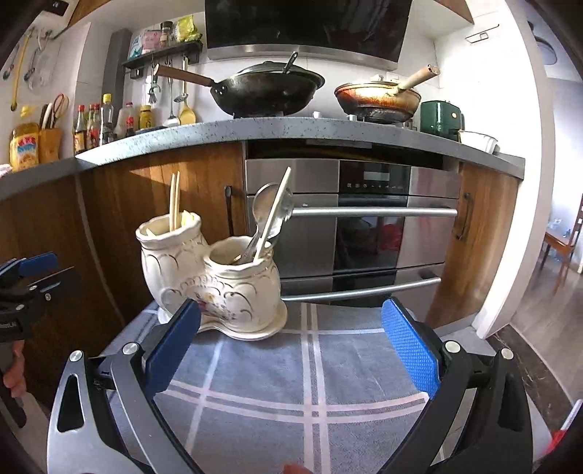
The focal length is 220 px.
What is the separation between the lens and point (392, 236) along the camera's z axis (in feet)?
1.761

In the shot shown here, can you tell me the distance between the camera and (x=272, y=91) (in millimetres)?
521

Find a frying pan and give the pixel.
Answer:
(379, 98)

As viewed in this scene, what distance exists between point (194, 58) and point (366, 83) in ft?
2.524

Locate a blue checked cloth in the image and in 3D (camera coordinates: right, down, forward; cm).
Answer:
(291,386), at (0.3, 16.0, 20.6)

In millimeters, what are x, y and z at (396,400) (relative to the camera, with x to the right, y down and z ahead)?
(115, 172, 172)

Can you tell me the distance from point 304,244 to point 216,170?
25.7cm

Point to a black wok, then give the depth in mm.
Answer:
(265,87), 507 mm

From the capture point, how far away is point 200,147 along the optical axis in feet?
1.350

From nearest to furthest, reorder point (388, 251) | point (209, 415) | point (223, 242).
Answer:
point (209, 415) → point (223, 242) → point (388, 251)

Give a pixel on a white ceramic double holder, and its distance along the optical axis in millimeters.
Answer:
(215,280), 228 millimeters

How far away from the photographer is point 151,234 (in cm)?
23.8

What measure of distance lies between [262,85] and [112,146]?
0.412 metres

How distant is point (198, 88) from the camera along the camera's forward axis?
31.12 inches

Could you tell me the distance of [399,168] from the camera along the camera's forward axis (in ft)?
1.537

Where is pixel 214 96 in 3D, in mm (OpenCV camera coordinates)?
(-240, -458, 588)

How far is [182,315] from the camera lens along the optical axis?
0.296ft

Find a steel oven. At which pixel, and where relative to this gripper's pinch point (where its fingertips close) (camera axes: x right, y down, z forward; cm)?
(368, 226), offset (19.2, -6.7, 38.9)

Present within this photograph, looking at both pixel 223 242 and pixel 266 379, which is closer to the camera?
pixel 266 379

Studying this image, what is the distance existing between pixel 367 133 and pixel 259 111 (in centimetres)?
34.8

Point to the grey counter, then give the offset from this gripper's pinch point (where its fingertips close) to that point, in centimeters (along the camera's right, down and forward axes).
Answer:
(291,127), offset (0.5, -24.8, 26.1)

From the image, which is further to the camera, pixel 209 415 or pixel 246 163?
pixel 246 163

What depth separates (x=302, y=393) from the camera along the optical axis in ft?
0.647
